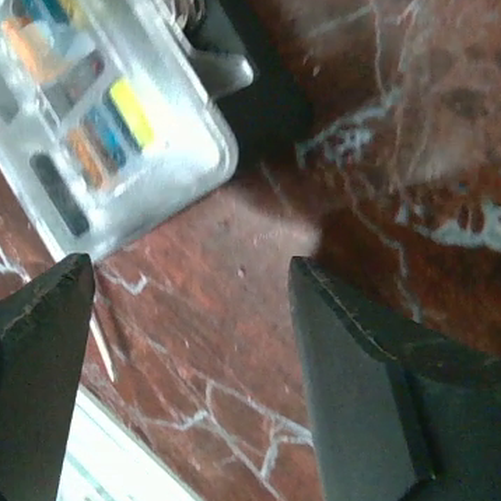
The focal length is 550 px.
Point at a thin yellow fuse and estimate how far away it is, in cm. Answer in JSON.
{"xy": [126, 102], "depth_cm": 12.8}
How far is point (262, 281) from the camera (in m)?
0.169
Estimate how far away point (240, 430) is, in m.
0.201
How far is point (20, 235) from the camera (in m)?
0.261
